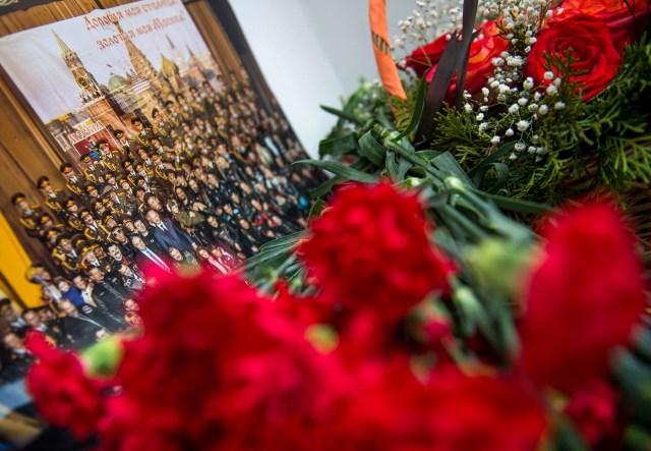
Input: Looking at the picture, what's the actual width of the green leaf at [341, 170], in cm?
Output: Approx. 0.7 centimeters
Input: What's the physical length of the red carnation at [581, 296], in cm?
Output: Approx. 5.8 centimeters
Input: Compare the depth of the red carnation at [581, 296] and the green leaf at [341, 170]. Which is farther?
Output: The green leaf
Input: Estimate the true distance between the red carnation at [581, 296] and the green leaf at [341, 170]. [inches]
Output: Approx. 8.8 inches
